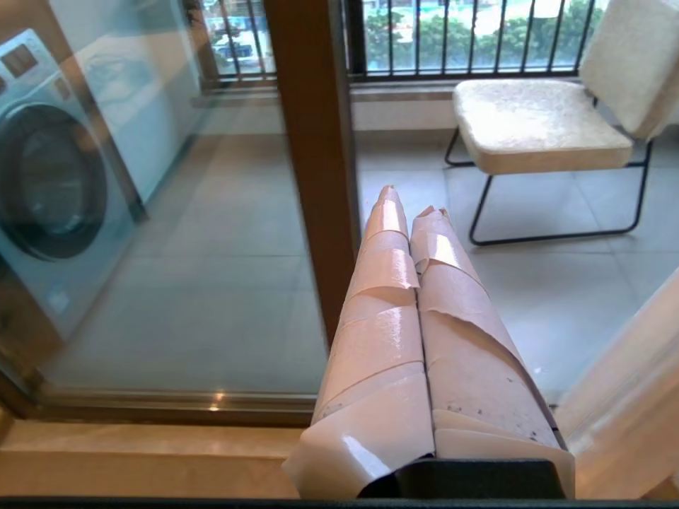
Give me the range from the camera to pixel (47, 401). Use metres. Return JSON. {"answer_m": 1.262}
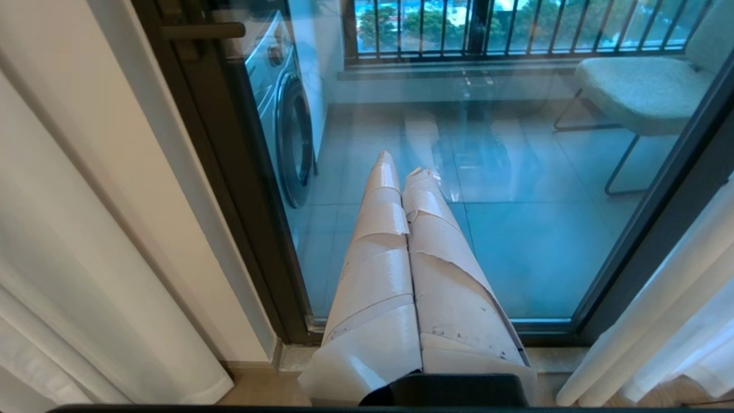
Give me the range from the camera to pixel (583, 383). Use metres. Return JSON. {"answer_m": 0.970}
